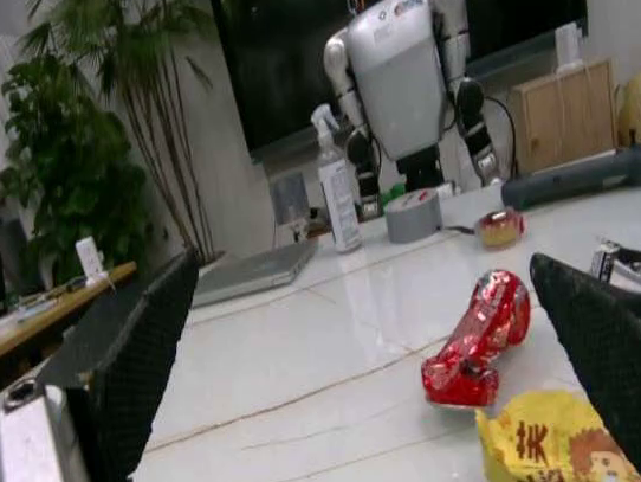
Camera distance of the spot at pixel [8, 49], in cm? about 286.0 cm
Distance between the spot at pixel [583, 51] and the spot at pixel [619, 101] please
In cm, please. about 27.6 cm
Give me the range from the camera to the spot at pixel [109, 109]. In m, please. about 2.818 m
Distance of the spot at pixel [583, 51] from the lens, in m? about 1.999 m
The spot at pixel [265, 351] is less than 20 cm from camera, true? no
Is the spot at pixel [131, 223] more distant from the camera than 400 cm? no
